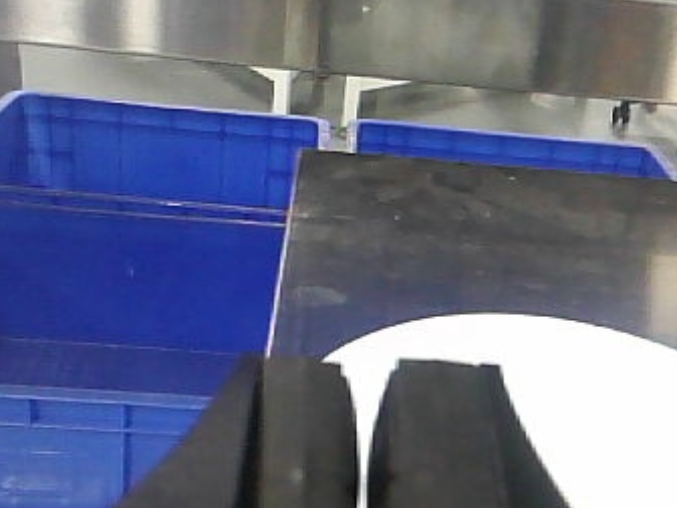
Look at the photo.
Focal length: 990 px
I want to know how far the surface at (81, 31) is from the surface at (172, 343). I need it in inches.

24.4

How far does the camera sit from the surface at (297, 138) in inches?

49.5

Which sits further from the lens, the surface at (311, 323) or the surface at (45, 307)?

surface at (45, 307)

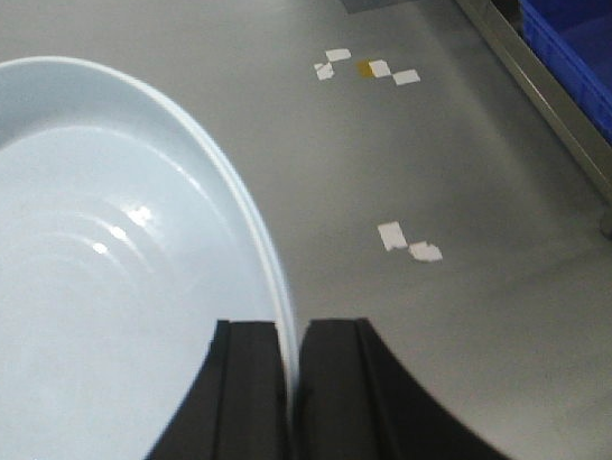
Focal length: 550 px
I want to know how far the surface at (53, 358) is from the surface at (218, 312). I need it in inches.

2.3

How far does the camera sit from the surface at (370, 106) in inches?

60.6

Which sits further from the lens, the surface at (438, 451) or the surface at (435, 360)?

surface at (435, 360)

